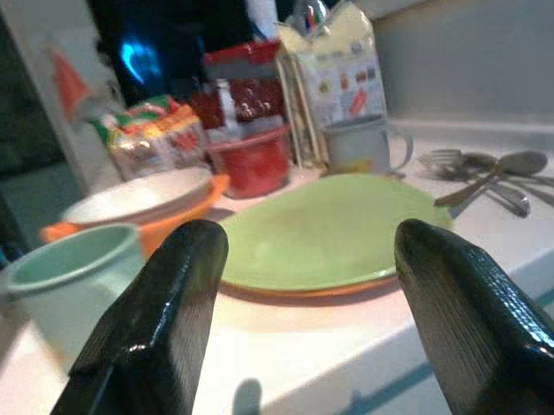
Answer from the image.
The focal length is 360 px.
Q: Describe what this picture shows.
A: Two dark gripper fingers reach toward a green plate on a white surface, with cups, a stacked bowl, a red container, packages and some cutlery around it.
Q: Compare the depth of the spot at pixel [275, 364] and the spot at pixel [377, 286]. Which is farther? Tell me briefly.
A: the spot at pixel [377, 286]
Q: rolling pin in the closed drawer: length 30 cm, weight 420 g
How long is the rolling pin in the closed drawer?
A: The rolling pin is 30 cm long.
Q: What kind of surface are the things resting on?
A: They are resting on a smooth white countertop.
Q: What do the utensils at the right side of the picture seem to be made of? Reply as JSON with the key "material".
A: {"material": "metal"}
